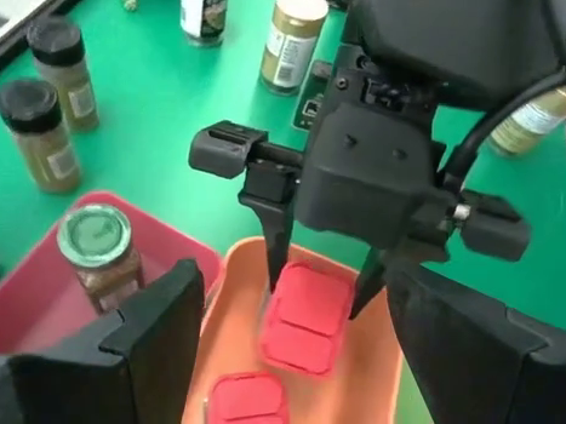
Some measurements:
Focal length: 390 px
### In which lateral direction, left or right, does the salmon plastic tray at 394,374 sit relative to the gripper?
Right.

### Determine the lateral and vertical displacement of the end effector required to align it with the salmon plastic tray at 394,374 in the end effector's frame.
8 centimeters to the right and 14 centimeters down.

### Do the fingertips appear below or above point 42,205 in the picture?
Below.

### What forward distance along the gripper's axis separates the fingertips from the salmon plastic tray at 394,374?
12 centimeters.

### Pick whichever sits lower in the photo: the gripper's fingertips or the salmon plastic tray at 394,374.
The salmon plastic tray at 394,374.

